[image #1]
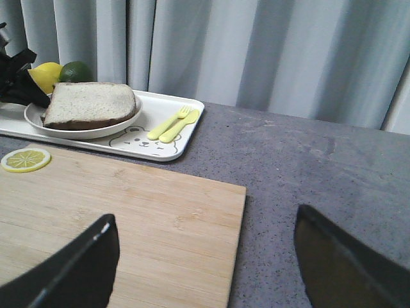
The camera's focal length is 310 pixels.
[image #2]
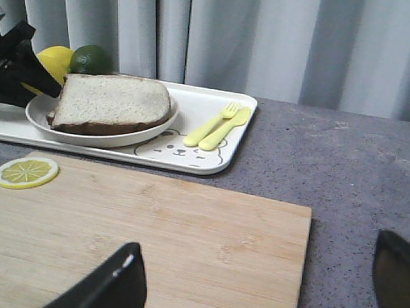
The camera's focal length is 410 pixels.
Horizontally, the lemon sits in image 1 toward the left.
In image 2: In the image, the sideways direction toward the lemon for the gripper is left.
